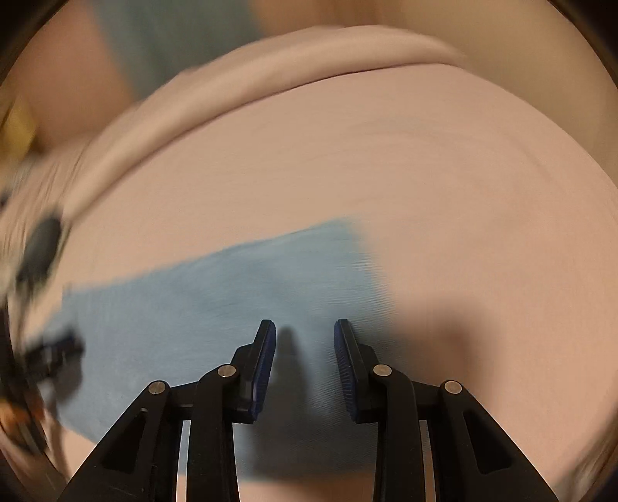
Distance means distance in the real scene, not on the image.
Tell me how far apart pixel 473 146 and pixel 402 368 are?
257 mm

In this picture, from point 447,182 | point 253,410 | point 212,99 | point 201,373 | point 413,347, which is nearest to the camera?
point 253,410

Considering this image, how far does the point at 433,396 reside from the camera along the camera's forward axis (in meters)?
0.070

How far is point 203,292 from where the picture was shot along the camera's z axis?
188 mm

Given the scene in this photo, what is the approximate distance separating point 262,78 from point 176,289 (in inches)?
17.65

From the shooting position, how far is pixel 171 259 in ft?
0.738

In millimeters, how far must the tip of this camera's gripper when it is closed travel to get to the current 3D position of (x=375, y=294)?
50

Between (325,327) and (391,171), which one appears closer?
(325,327)

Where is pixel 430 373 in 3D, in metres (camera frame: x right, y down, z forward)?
(0.070, 0.061, 0.111)

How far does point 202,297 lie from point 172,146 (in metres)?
0.442

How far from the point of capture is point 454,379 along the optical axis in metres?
0.104

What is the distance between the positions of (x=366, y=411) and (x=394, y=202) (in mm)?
166

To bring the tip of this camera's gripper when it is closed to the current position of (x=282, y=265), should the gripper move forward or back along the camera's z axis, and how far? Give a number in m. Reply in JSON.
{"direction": "forward", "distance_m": 0.049}

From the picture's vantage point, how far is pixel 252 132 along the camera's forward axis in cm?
33.7

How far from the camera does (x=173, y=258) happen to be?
0.225m

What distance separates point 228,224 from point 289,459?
0.207 meters

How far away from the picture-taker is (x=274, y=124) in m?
0.331

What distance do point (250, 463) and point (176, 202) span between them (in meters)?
0.313

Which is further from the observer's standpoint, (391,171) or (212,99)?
(212,99)

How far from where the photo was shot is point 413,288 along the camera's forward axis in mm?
142

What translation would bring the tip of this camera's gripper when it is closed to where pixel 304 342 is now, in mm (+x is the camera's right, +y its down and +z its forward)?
(-2, 12, 14)

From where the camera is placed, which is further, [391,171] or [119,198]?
[119,198]

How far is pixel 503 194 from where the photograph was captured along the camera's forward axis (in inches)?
6.26

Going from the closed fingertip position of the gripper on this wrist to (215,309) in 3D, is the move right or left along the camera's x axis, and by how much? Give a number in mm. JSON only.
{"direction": "left", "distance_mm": 72}

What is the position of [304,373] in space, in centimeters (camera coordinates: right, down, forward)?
(-0.1, 6.5, 13.2)

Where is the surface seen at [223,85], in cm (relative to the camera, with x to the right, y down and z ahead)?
(-17.7, -38.5, 38.0)

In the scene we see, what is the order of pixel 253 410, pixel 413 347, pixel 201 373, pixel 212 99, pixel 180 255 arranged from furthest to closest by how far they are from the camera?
pixel 212 99 → pixel 180 255 → pixel 201 373 → pixel 413 347 → pixel 253 410
